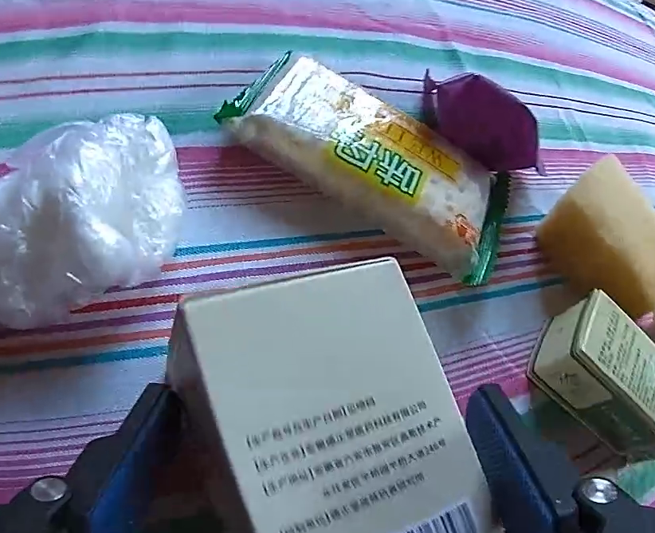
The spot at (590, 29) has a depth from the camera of 326 millimetres.
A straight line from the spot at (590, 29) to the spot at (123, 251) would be 389 millimetres long.
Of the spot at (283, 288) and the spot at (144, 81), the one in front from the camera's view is the spot at (283, 288).
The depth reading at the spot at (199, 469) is 116 millimetres.
